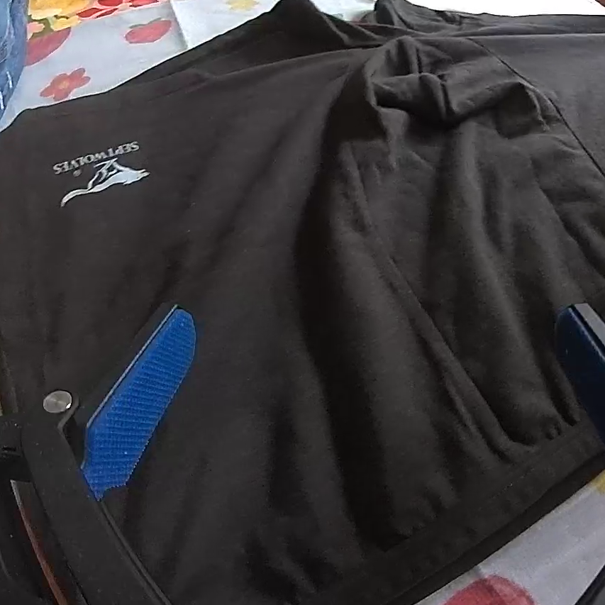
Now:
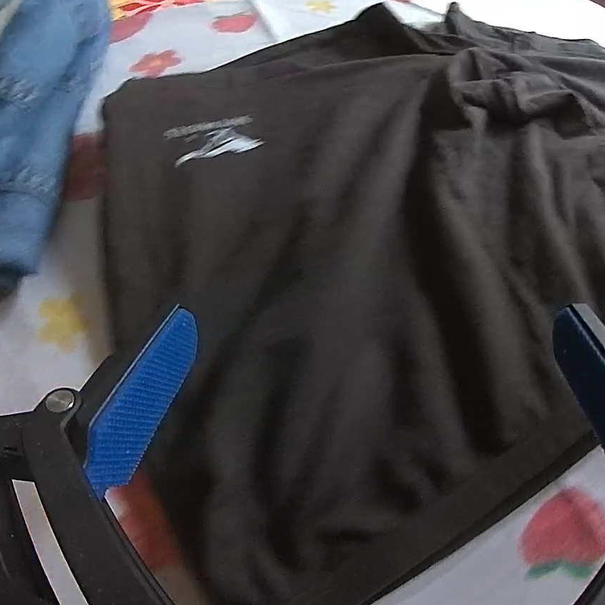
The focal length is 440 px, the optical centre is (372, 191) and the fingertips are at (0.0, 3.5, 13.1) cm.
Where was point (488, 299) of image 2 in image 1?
[386, 359]
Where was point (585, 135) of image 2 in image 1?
[534, 132]
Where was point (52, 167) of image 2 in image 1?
out of view
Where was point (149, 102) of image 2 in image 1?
[38, 134]
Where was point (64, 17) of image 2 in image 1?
out of view
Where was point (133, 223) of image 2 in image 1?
[13, 274]
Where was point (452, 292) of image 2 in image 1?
[341, 350]
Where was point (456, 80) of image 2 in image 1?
[377, 77]
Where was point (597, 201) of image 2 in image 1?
[545, 216]
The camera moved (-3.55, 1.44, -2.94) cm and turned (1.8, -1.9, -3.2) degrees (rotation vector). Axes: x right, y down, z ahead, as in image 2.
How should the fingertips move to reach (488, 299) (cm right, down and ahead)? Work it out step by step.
In image 1: (386, 359)
Lens distortion: small
Corrected for the turn = (386, 359) rotated by (-1.8, 1.9, 3.2) degrees = (391, 376)
Shift in x = 391 - 488 = -97 px
Pixels from centre = 391 - 372 = 19 px
Depth = (focal length × move right - pixels from centre × move ahead) / shift = (440 × (-3.55) - 19 × (-2.94)) / (-97) = (-1562 - (-55.86)) / (-97) = -1506.14 / (-97) = 15.5 cm
Right of the camera ≈ 4.3 cm
Down from the camera ≈ 4.0 cm
Offset = (right, down, depth) - fingertips = (4.3, 4.0, 15.5) - (0.0, 3.5, 13.1) = (4.3, 0.5, 2.4) cm
Between the fingers? no
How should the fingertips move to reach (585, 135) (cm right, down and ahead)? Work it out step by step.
In image 1: (534, 132)
Lens distortion: too large to triangulate
Estimated depth ≈ 22.7 cm
Right of the camera ≈ 12.1 cm
Down from the camera ≈ -3.2 cm
Offset = (right, down, depth) - fingertips = (12.1, -3.2, 22.7) - (0.0, 3.5, 13.1) = (12.1, -6.7, 9.6) cm
Between the fingers? no
